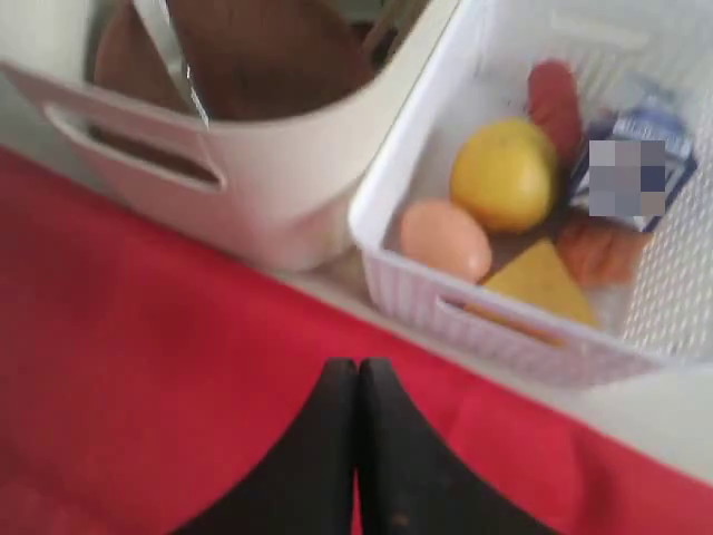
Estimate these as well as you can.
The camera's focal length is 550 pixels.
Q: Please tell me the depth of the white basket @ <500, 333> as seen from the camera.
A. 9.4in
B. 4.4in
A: A. 9.4in
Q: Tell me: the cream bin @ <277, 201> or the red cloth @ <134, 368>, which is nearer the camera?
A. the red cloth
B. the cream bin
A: B. the cream bin
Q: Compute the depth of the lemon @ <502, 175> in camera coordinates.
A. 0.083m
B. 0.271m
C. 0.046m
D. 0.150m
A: B. 0.271m
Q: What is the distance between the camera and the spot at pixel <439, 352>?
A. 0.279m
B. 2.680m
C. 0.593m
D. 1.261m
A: A. 0.279m
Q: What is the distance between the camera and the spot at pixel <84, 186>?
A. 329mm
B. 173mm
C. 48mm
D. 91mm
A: A. 329mm
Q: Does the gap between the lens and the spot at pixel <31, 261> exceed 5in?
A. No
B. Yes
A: B. Yes
